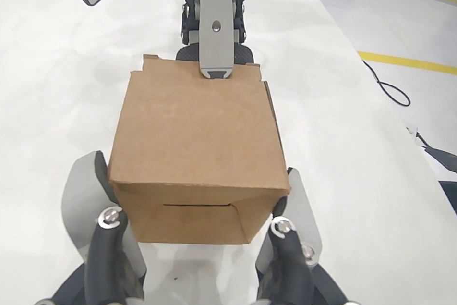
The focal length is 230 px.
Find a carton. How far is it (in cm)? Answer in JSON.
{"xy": [198, 137], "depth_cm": 10.9}
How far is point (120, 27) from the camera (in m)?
0.299
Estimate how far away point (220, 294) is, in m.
0.149
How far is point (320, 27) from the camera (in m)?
0.373
